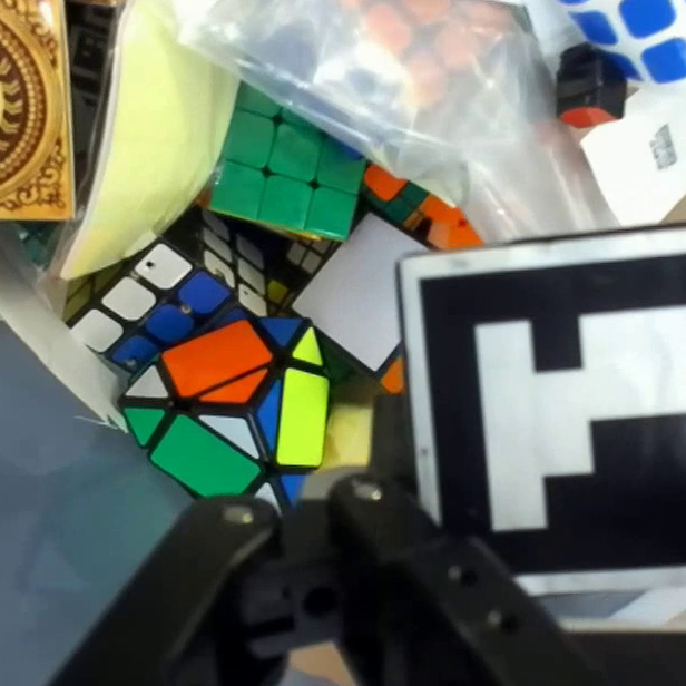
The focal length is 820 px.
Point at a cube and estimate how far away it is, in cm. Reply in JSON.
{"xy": [226, 401], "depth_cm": 27.4}
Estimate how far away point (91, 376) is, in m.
0.296
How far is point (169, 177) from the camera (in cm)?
25.3
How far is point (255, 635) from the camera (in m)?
0.114
